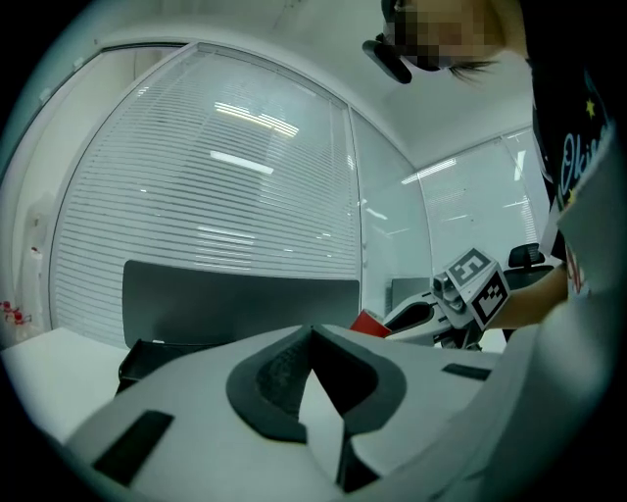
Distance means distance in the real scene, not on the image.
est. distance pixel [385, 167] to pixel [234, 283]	50.4 inches
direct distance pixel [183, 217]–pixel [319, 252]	18.8 inches
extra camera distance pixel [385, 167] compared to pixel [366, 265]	12.7 inches
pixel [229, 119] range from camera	17.1 inches
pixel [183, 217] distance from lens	13.4 inches
